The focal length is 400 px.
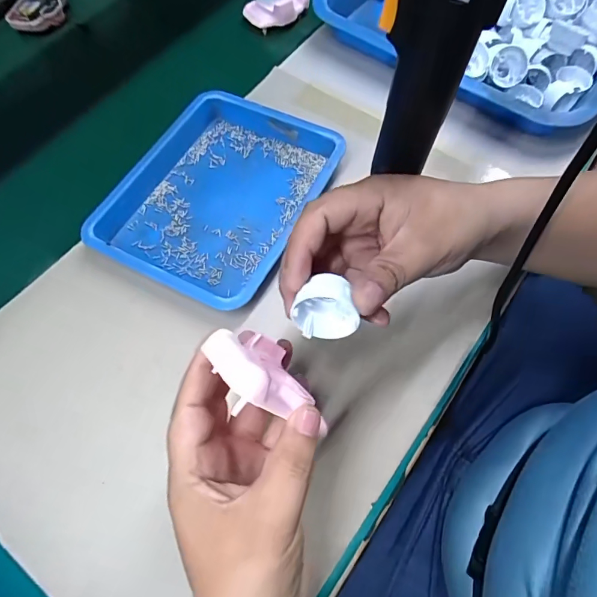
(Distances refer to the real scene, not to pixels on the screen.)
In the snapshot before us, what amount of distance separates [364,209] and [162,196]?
0.261 meters

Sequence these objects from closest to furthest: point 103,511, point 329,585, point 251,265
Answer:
point 329,585, point 103,511, point 251,265

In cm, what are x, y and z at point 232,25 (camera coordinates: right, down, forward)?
(-8.6, -36.4, 56.0)

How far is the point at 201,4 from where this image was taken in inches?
33.89

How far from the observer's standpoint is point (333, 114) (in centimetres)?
45.9

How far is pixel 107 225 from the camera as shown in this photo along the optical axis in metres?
0.392

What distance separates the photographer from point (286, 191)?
1.320 feet

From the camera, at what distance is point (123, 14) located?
878 mm

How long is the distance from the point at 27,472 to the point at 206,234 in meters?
0.236

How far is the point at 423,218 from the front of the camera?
21.2cm

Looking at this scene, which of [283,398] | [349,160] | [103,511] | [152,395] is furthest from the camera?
[349,160]

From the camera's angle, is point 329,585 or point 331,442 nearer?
point 329,585

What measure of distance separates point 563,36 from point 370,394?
41.2 cm

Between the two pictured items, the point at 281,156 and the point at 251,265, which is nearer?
the point at 251,265

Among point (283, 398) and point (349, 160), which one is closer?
point (283, 398)

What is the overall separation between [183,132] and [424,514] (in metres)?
0.462

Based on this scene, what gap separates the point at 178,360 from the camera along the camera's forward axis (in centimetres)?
33.8

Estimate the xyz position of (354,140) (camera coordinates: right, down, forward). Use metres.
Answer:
(0.062, -0.167, 0.430)

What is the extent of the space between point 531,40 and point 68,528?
622mm

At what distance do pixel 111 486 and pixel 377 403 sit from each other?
0.214 m

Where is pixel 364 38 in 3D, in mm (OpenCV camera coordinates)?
(74, -284, 448)

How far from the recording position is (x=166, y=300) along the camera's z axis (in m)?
0.356

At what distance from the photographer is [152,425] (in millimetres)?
317
